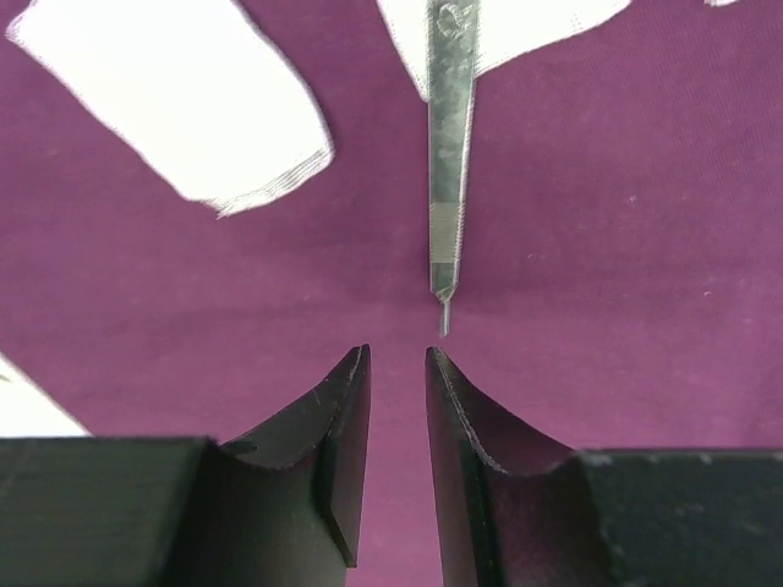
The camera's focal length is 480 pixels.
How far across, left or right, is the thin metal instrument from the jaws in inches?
0.5 in right, approximately.

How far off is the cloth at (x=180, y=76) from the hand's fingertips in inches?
Around 3.8 in to the cloth at (x=180, y=76).

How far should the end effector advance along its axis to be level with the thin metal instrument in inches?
Approximately 1.4 in.

